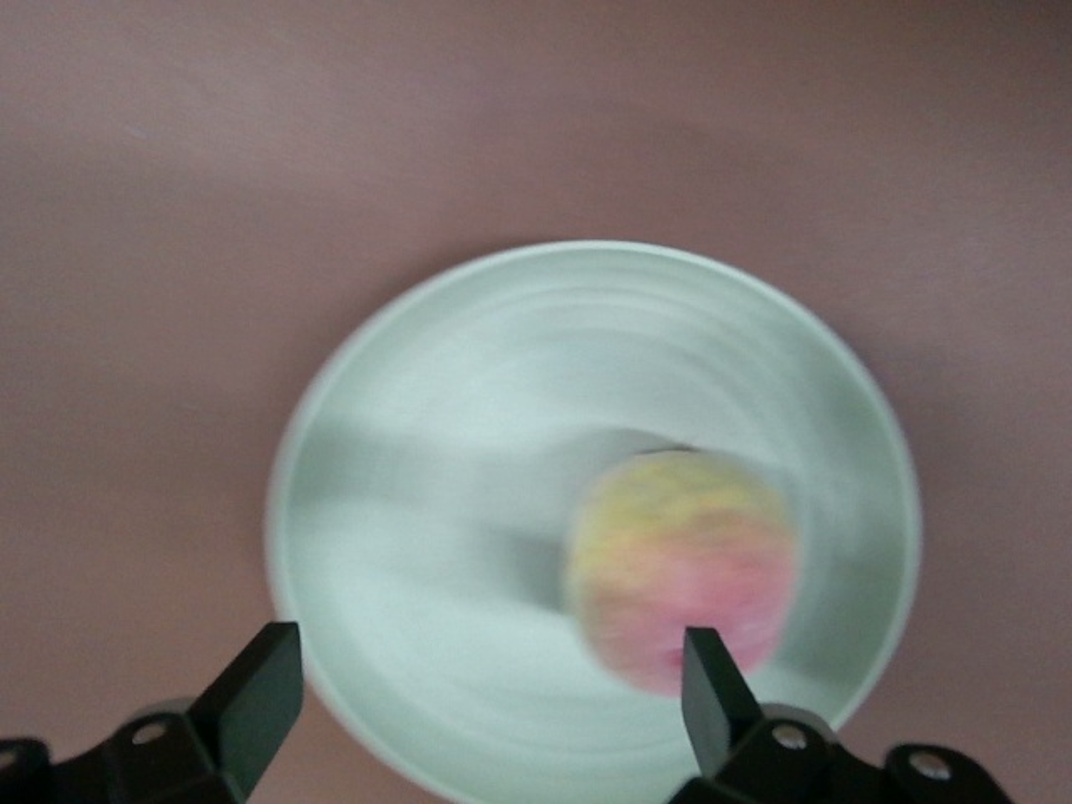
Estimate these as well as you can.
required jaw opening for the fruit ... 8 centimeters
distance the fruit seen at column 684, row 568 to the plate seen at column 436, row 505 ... 9 centimeters
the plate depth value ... 24 centimeters
